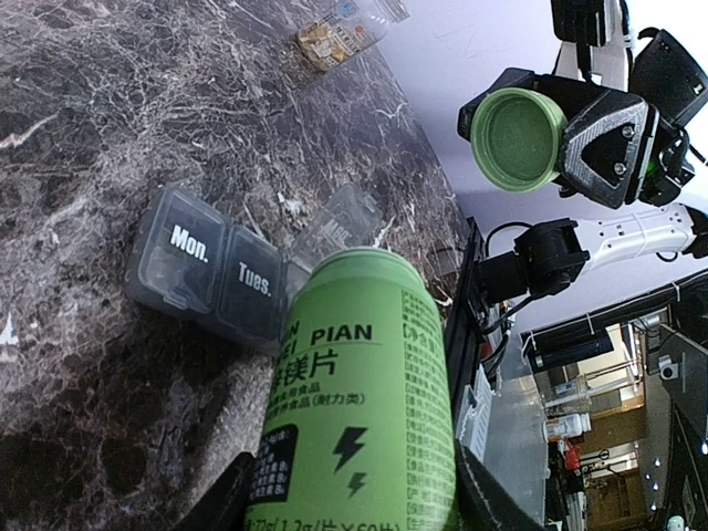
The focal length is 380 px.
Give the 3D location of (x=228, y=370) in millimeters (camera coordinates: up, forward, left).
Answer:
(-39, 137, 44)

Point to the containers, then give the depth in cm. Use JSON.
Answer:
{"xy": [210, 272], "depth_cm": 11.8}

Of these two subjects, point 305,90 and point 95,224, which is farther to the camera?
point 305,90

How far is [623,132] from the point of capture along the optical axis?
153 mm

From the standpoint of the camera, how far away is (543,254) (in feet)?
1.39

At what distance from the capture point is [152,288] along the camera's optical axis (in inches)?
3.84

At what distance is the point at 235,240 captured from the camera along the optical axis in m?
0.13

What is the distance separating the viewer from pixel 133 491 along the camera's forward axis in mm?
88

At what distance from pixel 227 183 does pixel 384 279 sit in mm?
103

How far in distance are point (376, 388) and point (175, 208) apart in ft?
0.27

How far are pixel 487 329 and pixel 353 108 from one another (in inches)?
10.94

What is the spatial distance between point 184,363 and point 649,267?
0.80 m

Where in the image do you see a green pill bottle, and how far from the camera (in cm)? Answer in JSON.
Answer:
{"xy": [360, 376], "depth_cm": 7.9}

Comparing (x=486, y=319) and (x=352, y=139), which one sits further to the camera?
(x=486, y=319)

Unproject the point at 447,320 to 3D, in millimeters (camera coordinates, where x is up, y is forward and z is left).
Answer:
(-53, 367, -102)

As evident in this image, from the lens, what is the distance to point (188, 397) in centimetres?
11.9

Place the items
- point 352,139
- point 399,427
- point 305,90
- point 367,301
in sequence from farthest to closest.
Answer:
point 352,139 > point 305,90 > point 367,301 > point 399,427

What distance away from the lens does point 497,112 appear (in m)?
0.17

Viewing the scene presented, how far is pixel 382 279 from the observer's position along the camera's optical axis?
0.10 metres
